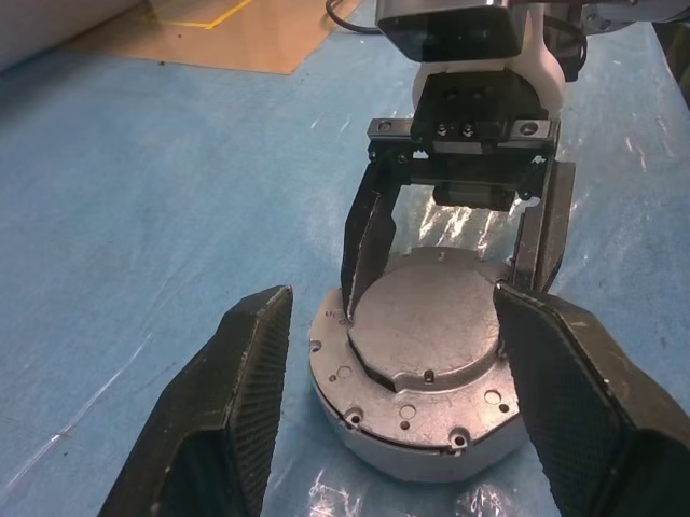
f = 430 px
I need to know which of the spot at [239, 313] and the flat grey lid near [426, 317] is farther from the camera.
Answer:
the flat grey lid near [426, 317]
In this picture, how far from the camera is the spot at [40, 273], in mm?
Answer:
~257 millimeters
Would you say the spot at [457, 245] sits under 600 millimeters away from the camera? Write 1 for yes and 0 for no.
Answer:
1
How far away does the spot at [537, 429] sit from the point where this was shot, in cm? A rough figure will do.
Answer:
~8 centimeters
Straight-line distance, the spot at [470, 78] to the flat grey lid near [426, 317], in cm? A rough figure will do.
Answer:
~10 centimeters
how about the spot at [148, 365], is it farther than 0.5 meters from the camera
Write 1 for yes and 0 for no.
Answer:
0
